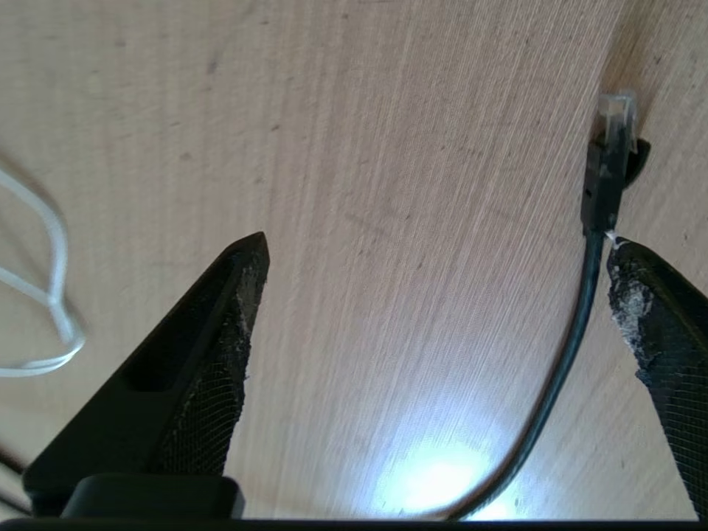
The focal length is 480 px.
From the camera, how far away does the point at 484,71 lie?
0.470ft

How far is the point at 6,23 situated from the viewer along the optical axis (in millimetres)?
190

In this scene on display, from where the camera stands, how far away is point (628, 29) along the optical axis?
12.6cm

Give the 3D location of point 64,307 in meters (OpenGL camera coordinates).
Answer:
(-0.144, -0.021, -0.250)

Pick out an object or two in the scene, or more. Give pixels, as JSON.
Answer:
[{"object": "ethernet cable", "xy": [582, 313]}]

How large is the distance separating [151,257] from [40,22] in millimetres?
95

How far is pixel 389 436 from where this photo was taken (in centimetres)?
22.5

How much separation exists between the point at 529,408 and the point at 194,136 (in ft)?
0.573

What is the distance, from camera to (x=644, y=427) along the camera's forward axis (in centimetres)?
18.6

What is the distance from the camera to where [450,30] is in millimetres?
141

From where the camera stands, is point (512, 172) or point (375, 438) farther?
point (375, 438)

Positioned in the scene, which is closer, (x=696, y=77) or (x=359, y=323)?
(x=696, y=77)

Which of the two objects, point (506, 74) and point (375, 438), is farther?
point (375, 438)

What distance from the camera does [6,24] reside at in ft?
0.623

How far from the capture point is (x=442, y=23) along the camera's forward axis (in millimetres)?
141

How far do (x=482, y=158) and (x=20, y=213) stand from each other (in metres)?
0.210

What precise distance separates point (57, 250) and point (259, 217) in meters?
0.111

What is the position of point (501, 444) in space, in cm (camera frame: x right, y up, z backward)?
(6.8, -8.2, -21.2)
